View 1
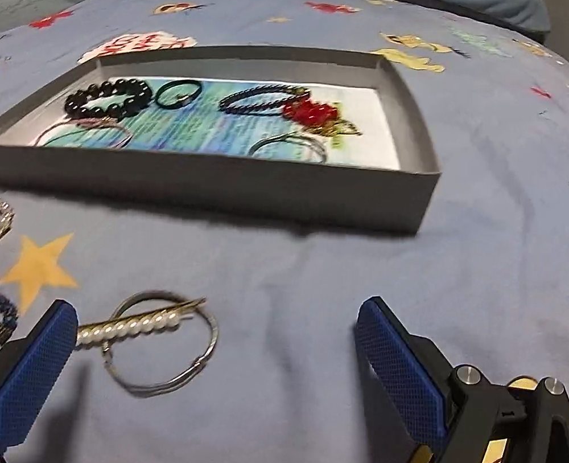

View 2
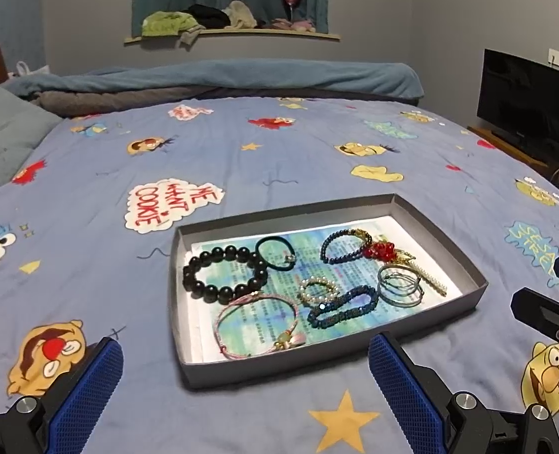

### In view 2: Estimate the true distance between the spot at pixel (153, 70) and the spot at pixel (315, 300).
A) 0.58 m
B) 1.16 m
B

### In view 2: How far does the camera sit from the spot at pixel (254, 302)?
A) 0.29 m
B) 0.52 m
A

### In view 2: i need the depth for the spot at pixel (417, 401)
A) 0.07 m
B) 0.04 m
A

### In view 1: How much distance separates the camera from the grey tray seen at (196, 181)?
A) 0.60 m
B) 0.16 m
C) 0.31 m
B

